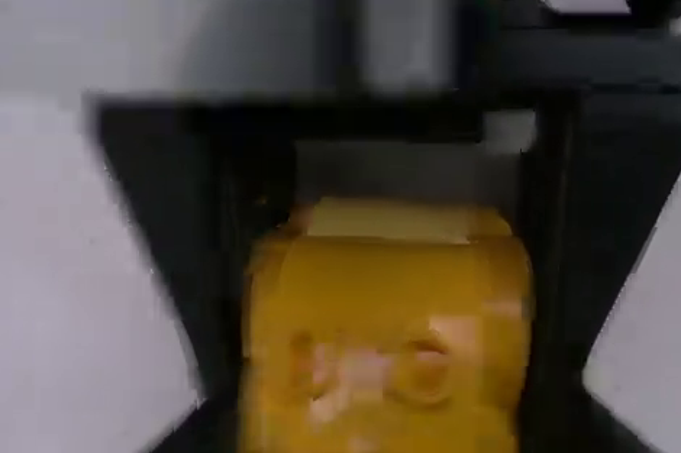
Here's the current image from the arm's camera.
Operator: Q: in the end effector's frame, how should the end effector translate to align with the assembly located at [383, 371]? No need to be exact.
Robot: left: 2 millimetres, then up: 13 millimetres
Operator: How far away from the viewer does the assembly located at [383, 371] sit? No need to be exact.
Robot: 81 millimetres
